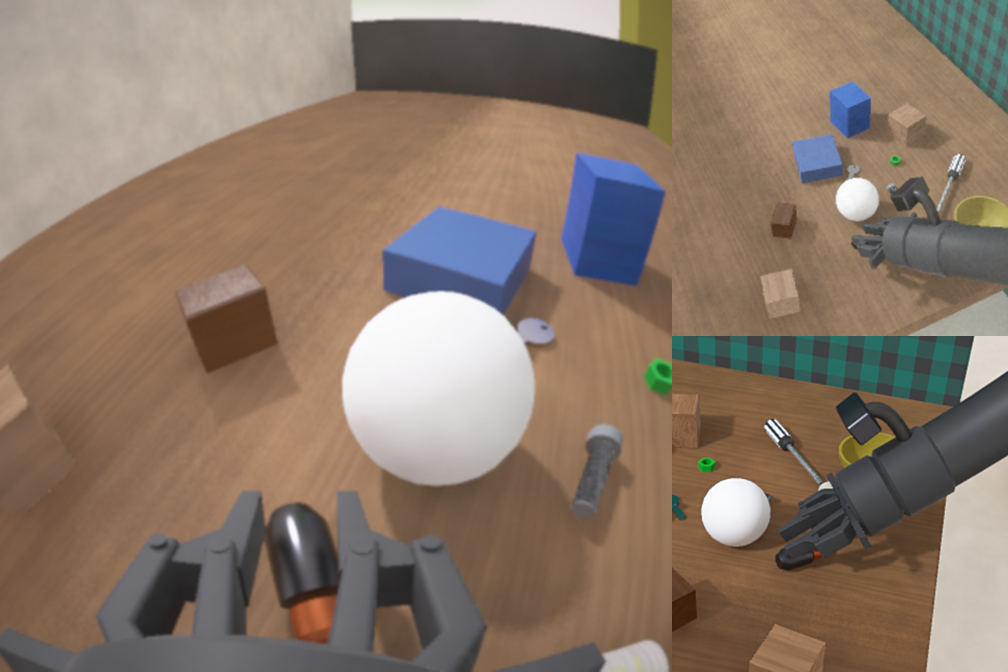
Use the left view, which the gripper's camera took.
<question>How far away does the bolt seen at x=597, y=468 sit from the point where this was shot, in cm? Digits only.</question>
<answer>12.0</answer>
<question>Distance of the spot at pixel x=212, y=50 from the lens, in cm? Digits only.</question>
<answer>58.0</answer>
<question>Are the camera and the box seen at x=459, y=258 separated by more than 30 cm? Return a boolean.</question>
<answer>False</answer>
<question>distance from the nut seen at x=656, y=382 to the plug seen at x=303, y=570, in cm? Digits only.</question>
<answer>17.7</answer>
<question>Judging from the image, how far is the ball seen at x=438, y=389 from the bolt seen at x=597, y=468, in cm? Digits only.</question>
<answer>7.8</answer>
<question>Find the distance between the key seen at x=534, y=333 and the camera. In cm, please. Digits only.</question>
<answer>19.2</answer>
<question>What's the distance from my viewpoint to the block seen at x=228, y=318, in cm? Digits only.</question>
<answer>18.3</answer>
<question>Which has the larger depth value, the nut seen at x=656, y=382 or the spot at pixel x=438, y=482?</question>
<answer>nut seen at x=656, y=382</answer>
